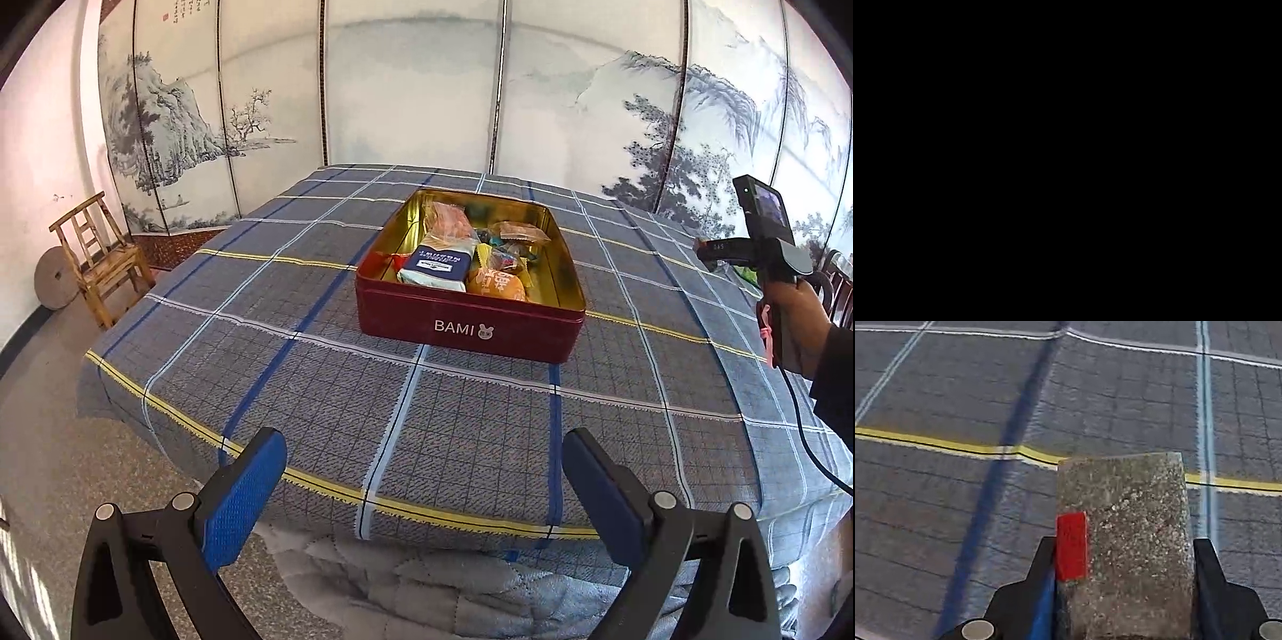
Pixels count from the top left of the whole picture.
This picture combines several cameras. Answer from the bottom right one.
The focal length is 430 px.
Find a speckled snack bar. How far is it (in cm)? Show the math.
Pixel: (1122, 559)
Edge pixels: (1056, 557), (1192, 556)
Size in pixels = √((1192 − 1056)² + (557 − 556)²) = 136 px
Real size ≈ 3.4 cm
Depth = focal length × real size / size in pixels = 430 × 3.4 / 136 = 10.8 cm
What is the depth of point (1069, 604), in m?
0.098
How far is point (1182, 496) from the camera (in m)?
0.115
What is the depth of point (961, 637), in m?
0.073
